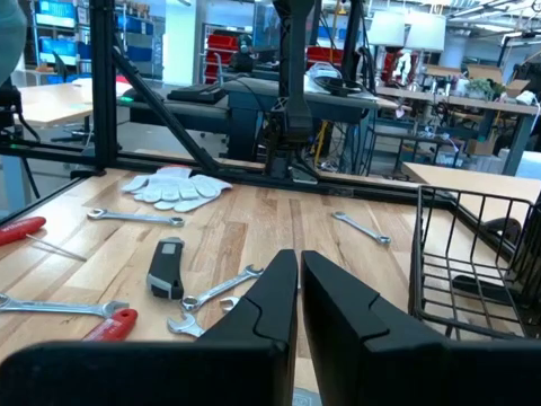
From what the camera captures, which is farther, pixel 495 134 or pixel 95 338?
pixel 495 134

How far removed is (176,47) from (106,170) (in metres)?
3.70

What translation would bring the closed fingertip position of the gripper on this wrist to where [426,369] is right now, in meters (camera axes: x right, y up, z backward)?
(0.008, 0.002, 0.070)

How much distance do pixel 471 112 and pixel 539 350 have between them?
3.50 meters

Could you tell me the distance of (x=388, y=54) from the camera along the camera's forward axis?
2.61 metres

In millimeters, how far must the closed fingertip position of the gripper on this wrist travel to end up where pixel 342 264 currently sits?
400

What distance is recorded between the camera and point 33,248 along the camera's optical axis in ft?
1.42

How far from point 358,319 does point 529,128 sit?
11.055 ft

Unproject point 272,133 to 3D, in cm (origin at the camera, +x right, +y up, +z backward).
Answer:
(0.3, 14.0, -74.1)

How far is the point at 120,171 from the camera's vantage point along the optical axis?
0.73 metres

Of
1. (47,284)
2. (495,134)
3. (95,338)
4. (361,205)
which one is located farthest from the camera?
(495,134)

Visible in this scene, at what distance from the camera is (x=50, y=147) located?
77.1 centimetres

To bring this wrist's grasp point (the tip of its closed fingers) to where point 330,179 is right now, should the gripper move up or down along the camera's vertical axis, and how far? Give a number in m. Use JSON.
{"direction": "up", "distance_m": 0.070}

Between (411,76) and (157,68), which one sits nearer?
(411,76)

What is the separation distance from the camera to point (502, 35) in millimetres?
3765

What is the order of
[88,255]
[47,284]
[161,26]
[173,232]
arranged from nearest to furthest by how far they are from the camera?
[47,284]
[88,255]
[173,232]
[161,26]

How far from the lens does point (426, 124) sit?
2.92 meters

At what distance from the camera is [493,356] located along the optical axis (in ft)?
0.12

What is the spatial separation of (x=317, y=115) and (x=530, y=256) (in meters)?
0.77

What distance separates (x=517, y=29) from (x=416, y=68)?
6.359ft

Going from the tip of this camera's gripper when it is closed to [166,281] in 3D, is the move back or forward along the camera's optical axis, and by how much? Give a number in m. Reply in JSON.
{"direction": "forward", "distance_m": 0.262}

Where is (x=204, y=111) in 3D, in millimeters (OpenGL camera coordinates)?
(-193, 269, -1068)

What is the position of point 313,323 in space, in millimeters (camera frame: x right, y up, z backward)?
(10, -29, -87)

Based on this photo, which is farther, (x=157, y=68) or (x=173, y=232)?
(x=157, y=68)

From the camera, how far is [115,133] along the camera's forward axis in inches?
29.33

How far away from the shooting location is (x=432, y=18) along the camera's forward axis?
2395mm

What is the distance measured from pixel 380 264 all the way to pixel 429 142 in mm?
2634
